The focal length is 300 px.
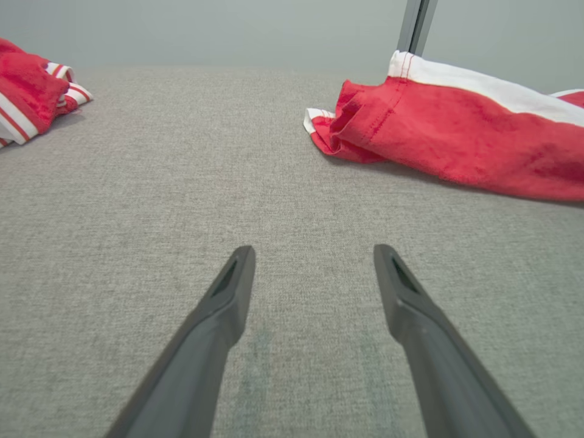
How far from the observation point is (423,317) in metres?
0.069

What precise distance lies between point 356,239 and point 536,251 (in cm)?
11.0

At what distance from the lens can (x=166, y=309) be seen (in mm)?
142

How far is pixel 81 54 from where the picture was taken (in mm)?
631

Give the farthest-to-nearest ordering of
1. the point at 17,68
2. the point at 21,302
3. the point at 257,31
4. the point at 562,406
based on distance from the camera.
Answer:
the point at 257,31 > the point at 17,68 > the point at 21,302 > the point at 562,406

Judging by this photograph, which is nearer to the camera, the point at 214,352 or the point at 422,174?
the point at 214,352

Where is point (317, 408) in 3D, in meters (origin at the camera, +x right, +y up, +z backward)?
(0.010, -0.077, -0.116)

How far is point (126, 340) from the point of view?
13.3cm

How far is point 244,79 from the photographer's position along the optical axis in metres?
0.341

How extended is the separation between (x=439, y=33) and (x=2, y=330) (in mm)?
812

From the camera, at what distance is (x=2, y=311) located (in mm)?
142

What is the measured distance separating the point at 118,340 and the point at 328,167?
0.155 meters

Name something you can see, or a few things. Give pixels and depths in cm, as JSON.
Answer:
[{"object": "garment", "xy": [511, 140], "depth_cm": 18.8}]

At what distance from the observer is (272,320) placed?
138 mm

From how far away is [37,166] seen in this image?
0.700 ft

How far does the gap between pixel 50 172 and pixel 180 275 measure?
0.430ft

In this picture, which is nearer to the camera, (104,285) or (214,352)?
(214,352)

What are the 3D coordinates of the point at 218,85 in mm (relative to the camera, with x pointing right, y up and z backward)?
(-76, 139, -325)
